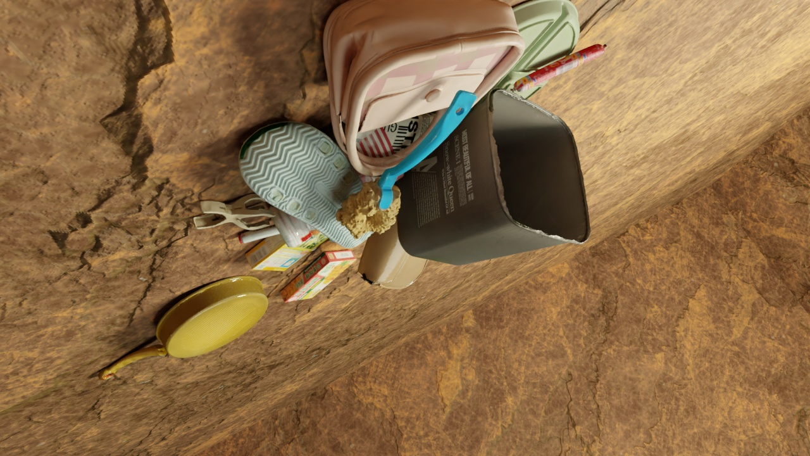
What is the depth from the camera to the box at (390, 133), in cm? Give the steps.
Edge pixels: (356, 140), (433, 117)
Physical span across the line of sight ~ 10.4 cm
Span in the image = sqrt((433 - 356)**2 + (140 - 117)**2) = 80 px
Focal length ~ 580 px
Distance from the camera = focal length * physical span / span in the image = 580 * 10.4 / 80 = 75.4 cm
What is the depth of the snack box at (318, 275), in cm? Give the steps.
Edge pixels: (286, 302), (347, 249)
Physical span across the line of sight ~ 16.2 cm
Span in the image = sqrt((347 - 286)**2 + (302 - 249)**2) = 81 px
Distance from the camera = focal length * physical span / span in the image = 580 * 16.2 / 81 = 116.0 cm
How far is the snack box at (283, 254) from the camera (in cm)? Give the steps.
Edge pixels: (248, 251), (326, 240)
Physical span across the line of sight ~ 12.7 cm
Span in the image = sqrt((326 - 248)**2 + (251 - 240)**2) = 79 px
Distance from the camera = focal length * physical span / span in the image = 580 * 12.7 / 79 = 93.2 cm
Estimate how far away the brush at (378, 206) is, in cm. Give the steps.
Edge pixels: (345, 226), (476, 98)
Physical span across the line of sight ~ 21.0 cm
Span in the image = sqrt((476 - 345)**2 + (226 - 98)**2) = 183 px
Distance from the camera = focal length * physical span / span in the image = 580 * 21.0 / 183 = 66.6 cm
